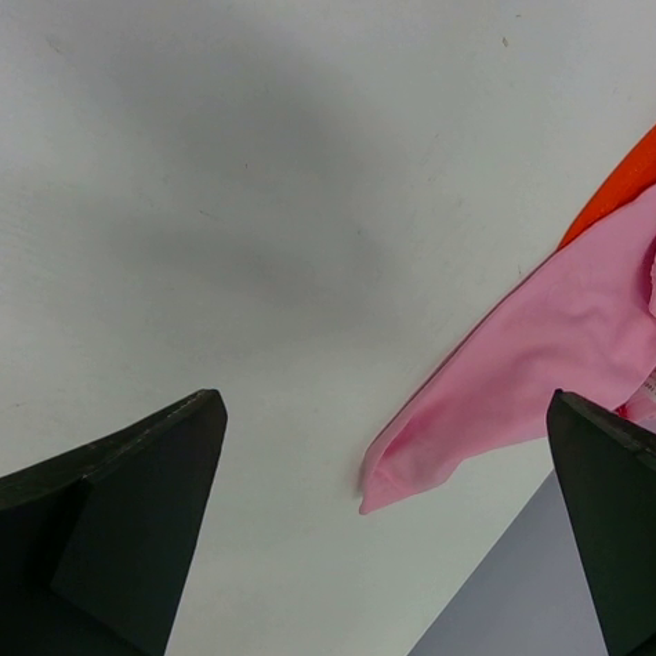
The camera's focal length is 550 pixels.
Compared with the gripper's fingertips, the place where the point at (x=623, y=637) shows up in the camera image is lower.
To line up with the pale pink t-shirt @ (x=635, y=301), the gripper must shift right.
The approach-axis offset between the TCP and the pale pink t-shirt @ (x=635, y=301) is 15.6 cm.
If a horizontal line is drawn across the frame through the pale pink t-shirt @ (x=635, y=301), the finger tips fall below it.
